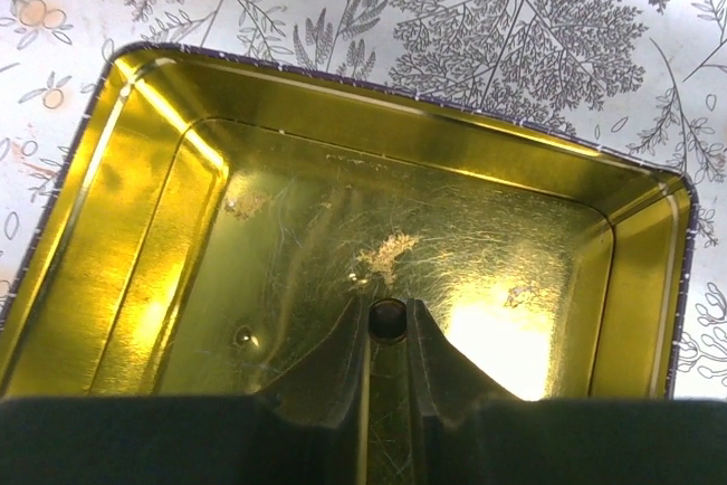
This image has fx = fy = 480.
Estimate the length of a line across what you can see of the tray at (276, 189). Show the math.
True span ≈ 18.9 cm
Opposite edges: (36, 239), (691, 206)
Span in the image = √((691 - 36)² + (239 - 206)²) = 656 px
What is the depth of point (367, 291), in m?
0.17
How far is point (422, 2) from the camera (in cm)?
20.2
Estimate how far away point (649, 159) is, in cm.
18.7
